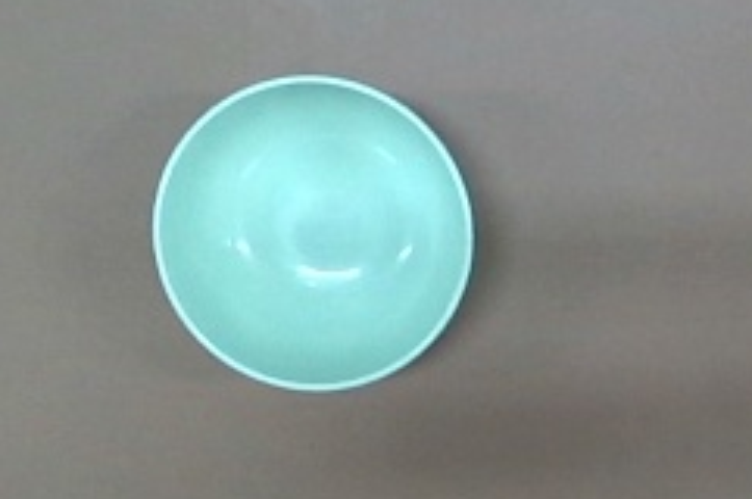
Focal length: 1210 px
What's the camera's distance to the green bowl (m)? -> about 0.553 m
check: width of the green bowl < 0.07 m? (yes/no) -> no
